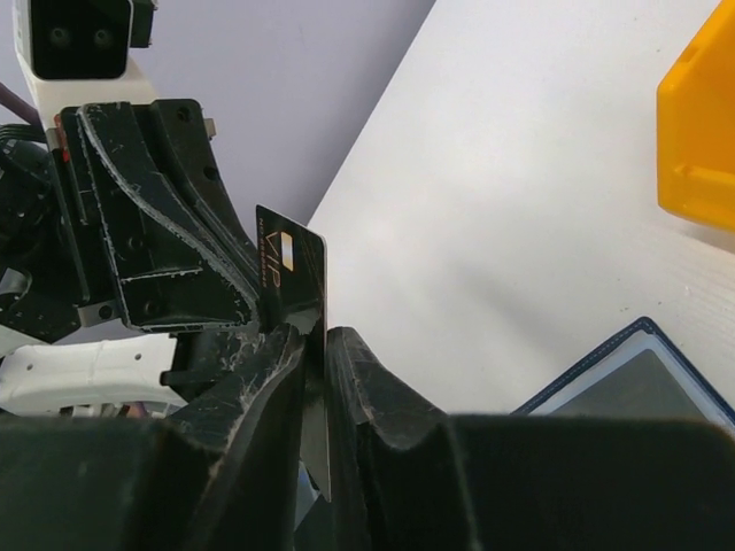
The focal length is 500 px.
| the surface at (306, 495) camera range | 465 mm |
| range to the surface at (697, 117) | 236 mm |
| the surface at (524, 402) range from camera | 320 mm |
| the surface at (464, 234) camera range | 424 mm |
